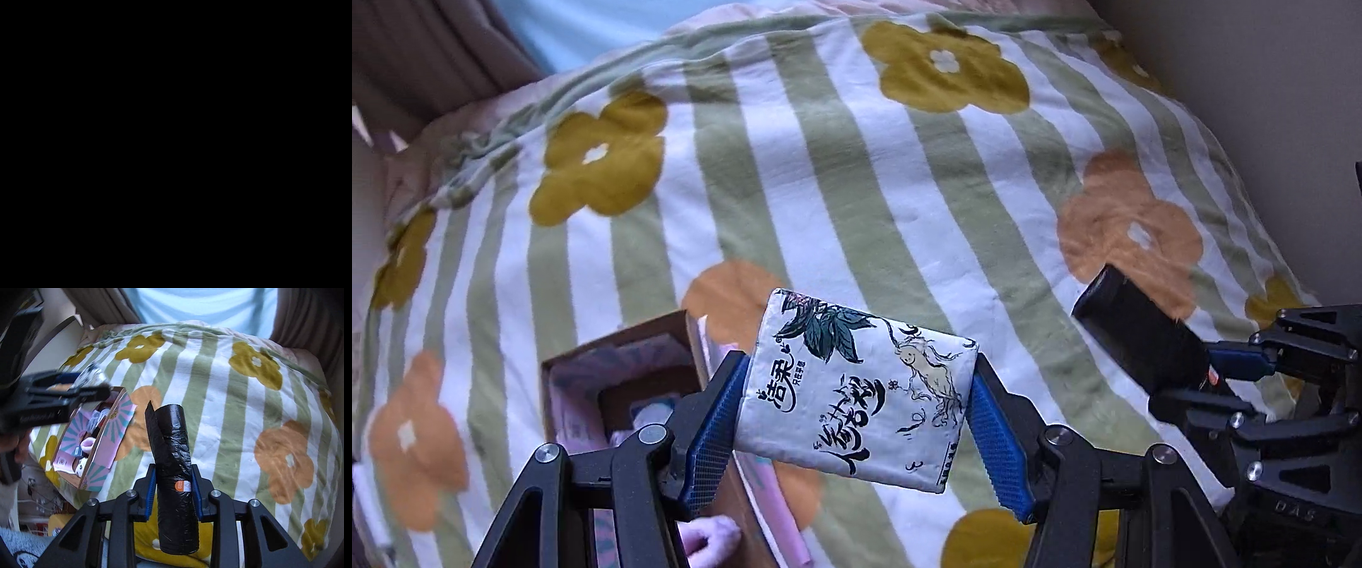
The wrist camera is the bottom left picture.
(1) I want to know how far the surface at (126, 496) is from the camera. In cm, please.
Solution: 7.3 cm.
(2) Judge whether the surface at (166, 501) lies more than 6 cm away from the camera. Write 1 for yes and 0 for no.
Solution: 1
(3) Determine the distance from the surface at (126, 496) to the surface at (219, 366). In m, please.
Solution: Best guess: 0.491 m.
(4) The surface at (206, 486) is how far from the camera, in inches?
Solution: Roughly 3.5 in from the viewpoint.
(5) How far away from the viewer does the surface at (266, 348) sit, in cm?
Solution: 41.6 cm from the camera.
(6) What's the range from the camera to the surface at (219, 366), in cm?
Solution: About 41.5 cm.
